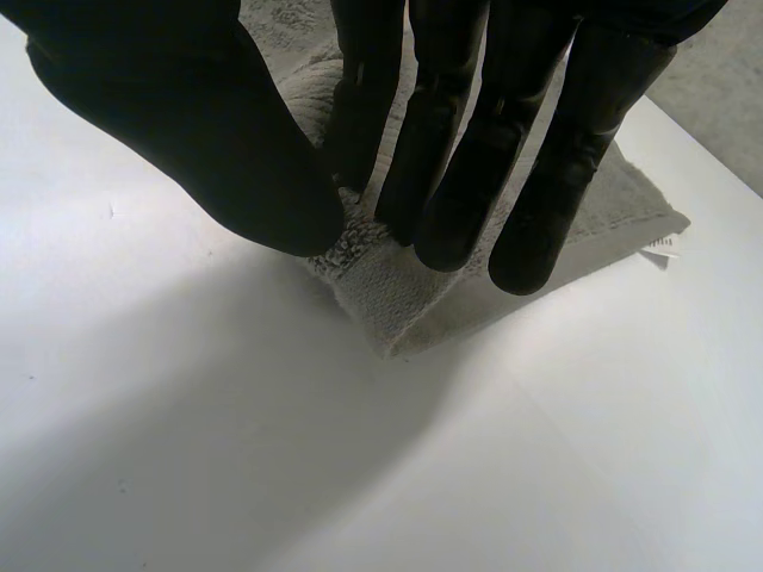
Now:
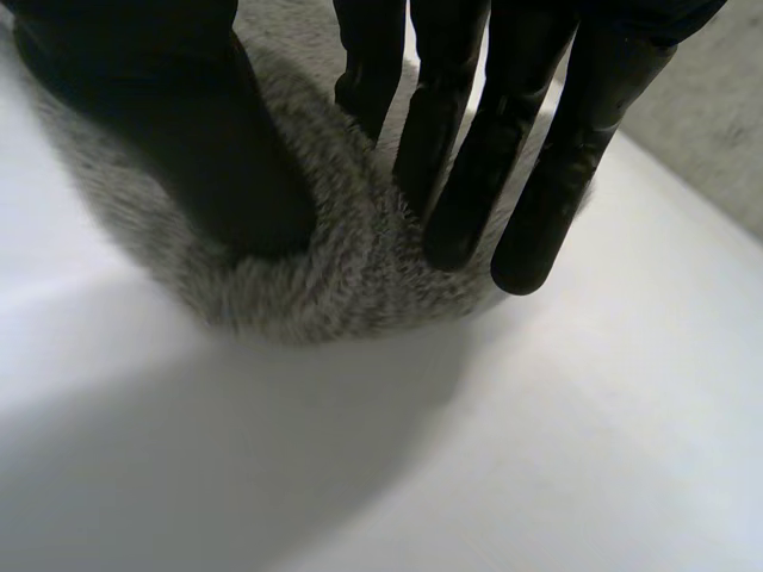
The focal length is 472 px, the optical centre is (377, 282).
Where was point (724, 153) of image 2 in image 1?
[678, 55]
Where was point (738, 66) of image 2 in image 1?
out of view
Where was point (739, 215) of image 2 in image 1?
[690, 121]
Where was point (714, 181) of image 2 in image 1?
[668, 87]
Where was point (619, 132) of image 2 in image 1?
hidden
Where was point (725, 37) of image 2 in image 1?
out of view
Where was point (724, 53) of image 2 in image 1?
out of view
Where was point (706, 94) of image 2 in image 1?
out of view
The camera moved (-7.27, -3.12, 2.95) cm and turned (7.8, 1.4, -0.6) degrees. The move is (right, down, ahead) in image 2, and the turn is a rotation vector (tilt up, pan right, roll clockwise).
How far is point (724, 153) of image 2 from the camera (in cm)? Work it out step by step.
Same point in image 1: (678, 55)
Lens distortion: small
Without the rotation = (678, 55) rotated by (-7.8, -1.4, 0.6) degrees = (649, 135)
Parallax in x = 649 - 724 = -75 px
Pixels from centre = 649 - 377 = 272 px
Depth = (focal length * move right - pixels from centre * move ahead) / parallax = (472 * (-7.27) - 272 * 2.95) / (-75) = (-3431.44 - 802.4) / (-75) = -4233.84 / (-75) = 56.5 cm
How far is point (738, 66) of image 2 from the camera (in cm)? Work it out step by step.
Same point in image 1: out of view, so can't triangulate
Estimated depth ~ 53.5 cm
